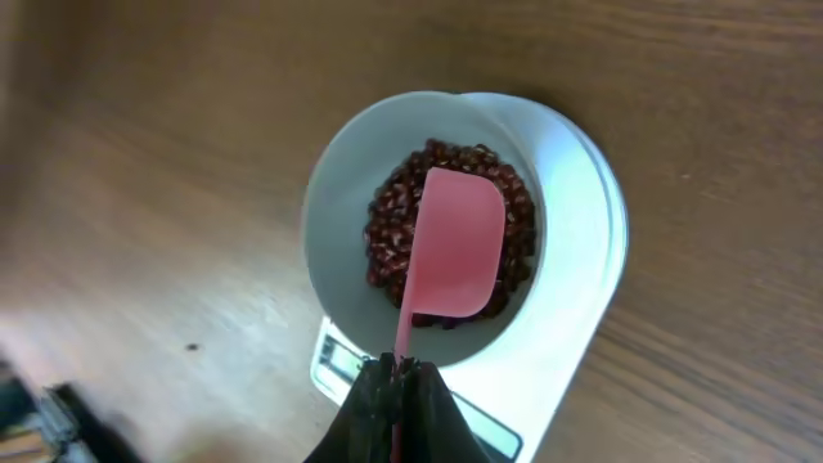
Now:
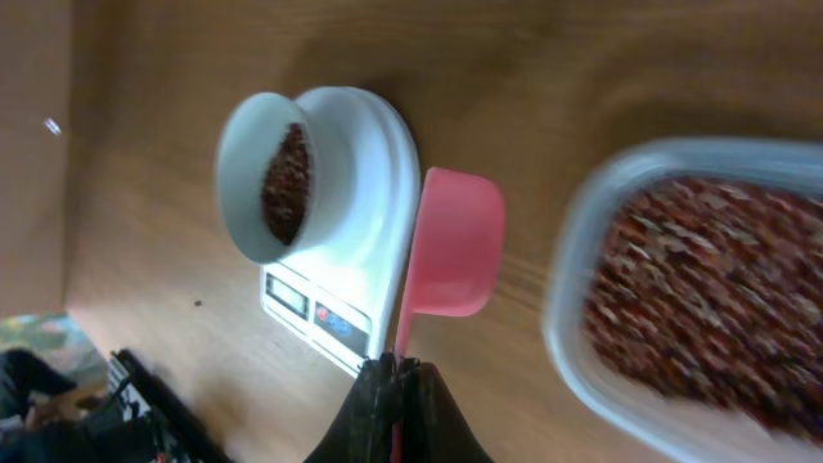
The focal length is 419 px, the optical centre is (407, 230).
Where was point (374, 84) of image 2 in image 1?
[541, 96]
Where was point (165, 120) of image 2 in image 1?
[163, 97]
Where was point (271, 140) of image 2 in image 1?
[389, 160]
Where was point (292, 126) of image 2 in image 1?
[428, 143]
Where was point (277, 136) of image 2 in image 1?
[403, 157]
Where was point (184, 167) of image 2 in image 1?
[188, 164]
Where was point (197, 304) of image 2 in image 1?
[191, 347]
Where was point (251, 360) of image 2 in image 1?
[274, 439]
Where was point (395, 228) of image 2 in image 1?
[585, 316]
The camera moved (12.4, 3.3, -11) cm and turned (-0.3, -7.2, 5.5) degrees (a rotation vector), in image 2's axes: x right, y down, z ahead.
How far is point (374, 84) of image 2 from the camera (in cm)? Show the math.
Match in image 1: (541, 96)
Lens distortion: small
Corrected for the turn = (541, 96) rotated by (0.3, 7.2, -5.5) degrees = (587, 72)
Shift in x = 587 - 374 = 213 px
Pixels from centre = 587 - 407 = 180 px
Depth = (focal length · move right - pixels from centre · move ahead) / shift = (419 · 12.4 - 180 · (-11)) / 213 = (5195.6 - (-1980)) / 213 = 7175.6 / 213 = 33.7 cm
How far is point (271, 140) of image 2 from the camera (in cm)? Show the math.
Match in image 1: (389, 160)
Lens distortion: small
Corrected for the turn = (389, 160) rotated by (0.3, 7.2, -5.5) degrees = (435, 157)
Shift in x = 435 - 271 = 164 px
Pixels from centre = 435 - 407 = 28 px
Depth = (focal length · move right - pixels from centre · move ahead) / shift = (419 · 12.4 - 28 · (-11)) / 164 = (5195.6 - (-308)) / 164 = 5503.6 / 164 = 33.6 cm
